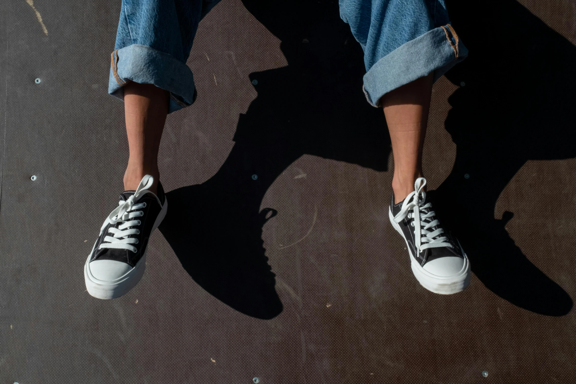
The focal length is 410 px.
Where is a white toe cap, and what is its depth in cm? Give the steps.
Pixel: (108, 269)
Edge pixels: (90, 269), (131, 268)
Apparent span = √((131 - 90)² + (269 - 268)²) = 41 px
Actual span ≈ 7.2 cm
Depth = focal length × actual span / apparent span = 410 × 7.2 / 41 = 72.0 cm
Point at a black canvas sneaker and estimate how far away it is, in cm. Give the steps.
Pixel: (124, 242)
Edge pixels: (98, 297), (153, 179)
Apparent span = √((153 - 98)² + (297 - 179)²) = 130 px
Actual span ≈ 23.1 cm
Depth = focal length × actual span / apparent span = 410 × 23.1 / 130 = 72.9 cm
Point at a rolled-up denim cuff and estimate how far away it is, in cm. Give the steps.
Pixel: (415, 62)
Edge pixels: (364, 88), (458, 39)
Apparent span = √((458 - 364)² + (88 - 39)²) = 106 px
Actual span ≈ 16.4 cm
Depth = focal length × actual span / apparent span = 410 × 16.4 / 106 = 63.4 cm
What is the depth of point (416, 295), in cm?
80.2
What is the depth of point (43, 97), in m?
0.872
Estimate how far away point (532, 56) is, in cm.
88.2
